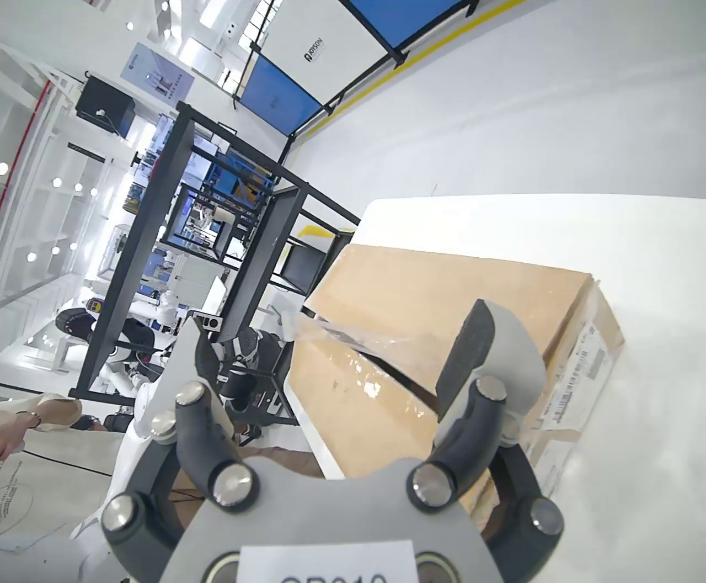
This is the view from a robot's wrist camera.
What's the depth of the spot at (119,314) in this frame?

Roughly 75.0 cm.

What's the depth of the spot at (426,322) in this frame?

Roughly 23.2 cm.

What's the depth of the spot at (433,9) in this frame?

Roughly 162.3 cm.

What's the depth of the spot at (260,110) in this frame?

Roughly 310.7 cm.

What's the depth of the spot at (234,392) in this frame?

Roughly 131.6 cm.

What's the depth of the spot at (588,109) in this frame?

Roughly 88.3 cm.

